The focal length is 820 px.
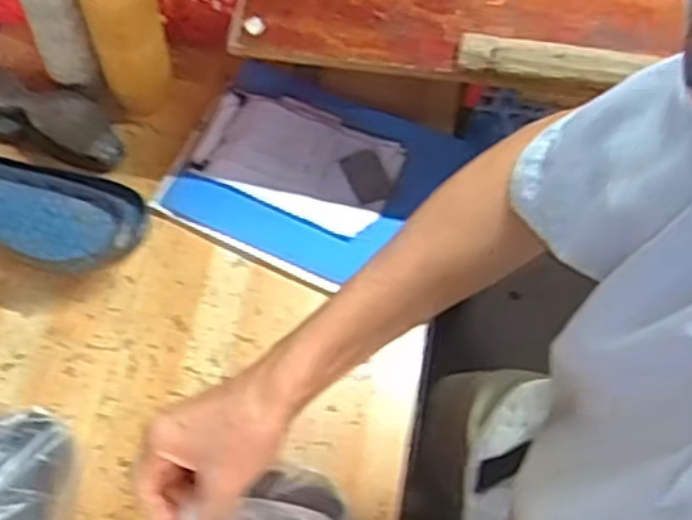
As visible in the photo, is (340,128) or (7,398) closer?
(7,398)

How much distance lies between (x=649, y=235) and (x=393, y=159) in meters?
0.569

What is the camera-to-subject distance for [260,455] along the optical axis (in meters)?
0.533

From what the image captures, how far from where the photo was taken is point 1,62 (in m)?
0.998

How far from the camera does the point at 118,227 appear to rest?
2.802ft

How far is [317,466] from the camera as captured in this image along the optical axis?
32.16 inches

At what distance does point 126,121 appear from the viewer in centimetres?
98.6

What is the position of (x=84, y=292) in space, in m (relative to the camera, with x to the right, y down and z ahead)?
(-0.291, 0.036, 0.889)

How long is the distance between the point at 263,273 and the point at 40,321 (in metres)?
0.251

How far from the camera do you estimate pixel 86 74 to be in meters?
0.951

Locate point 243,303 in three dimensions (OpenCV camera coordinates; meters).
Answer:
(-0.112, 0.048, 0.889)

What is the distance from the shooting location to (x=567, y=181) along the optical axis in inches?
18.87

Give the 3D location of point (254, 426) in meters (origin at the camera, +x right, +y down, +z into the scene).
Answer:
(-0.060, 0.107, 0.527)

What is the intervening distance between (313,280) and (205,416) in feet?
1.259

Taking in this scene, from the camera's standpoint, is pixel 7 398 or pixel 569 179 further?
pixel 7 398

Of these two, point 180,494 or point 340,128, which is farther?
point 340,128

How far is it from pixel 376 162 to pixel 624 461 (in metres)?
0.573

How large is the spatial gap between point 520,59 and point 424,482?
0.946 m

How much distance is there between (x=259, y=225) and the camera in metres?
0.917

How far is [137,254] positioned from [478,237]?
1.619 feet

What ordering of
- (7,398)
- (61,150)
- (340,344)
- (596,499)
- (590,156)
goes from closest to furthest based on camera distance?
1. (596,499)
2. (590,156)
3. (340,344)
4. (7,398)
5. (61,150)

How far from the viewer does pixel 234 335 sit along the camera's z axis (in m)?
0.874

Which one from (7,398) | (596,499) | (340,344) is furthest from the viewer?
(7,398)
